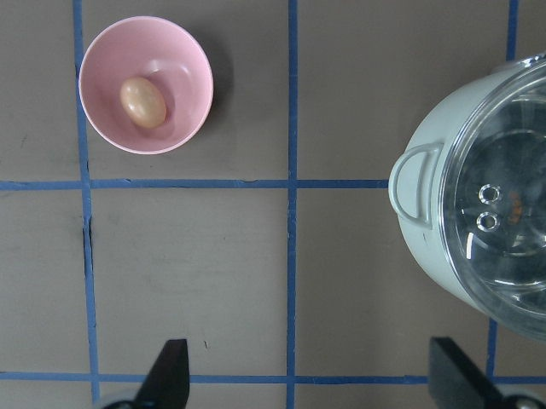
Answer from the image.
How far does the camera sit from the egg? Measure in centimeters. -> The egg sits about 41.2 cm away.
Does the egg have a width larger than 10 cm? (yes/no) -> no
